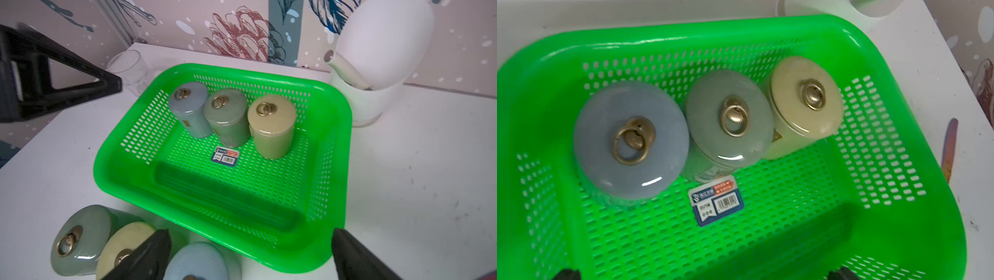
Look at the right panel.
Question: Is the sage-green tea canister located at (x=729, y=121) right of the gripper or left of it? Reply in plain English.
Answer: To center on the sage-green tea canister located at (x=729, y=121), the arm must translate right.

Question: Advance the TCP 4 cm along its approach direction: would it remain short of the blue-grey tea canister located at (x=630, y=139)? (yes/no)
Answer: yes

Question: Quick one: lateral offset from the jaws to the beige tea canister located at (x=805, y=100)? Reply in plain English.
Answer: To line the gripper up with the beige tea canister located at (x=805, y=100), it needs to move 8.9 cm to the right.

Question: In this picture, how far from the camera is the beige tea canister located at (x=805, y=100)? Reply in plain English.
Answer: Judging by eye, the beige tea canister located at (x=805, y=100) is 25.8 cm from the camera.

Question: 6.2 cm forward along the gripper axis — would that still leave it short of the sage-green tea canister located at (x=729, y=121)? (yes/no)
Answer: yes

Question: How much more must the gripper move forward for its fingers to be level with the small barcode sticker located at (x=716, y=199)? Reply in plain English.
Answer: Depth-wise, along the approach, the small barcode sticker located at (x=716, y=199) lies in front of the fingers by 16.8 cm.

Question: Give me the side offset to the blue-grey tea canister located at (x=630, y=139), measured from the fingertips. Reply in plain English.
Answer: To line the gripper up with the blue-grey tea canister located at (x=630, y=139), it needs to move 4.9 cm to the left.

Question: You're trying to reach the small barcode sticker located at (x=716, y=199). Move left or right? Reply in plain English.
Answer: Measured against the claw, the small barcode sticker located at (x=716, y=199) lies right.

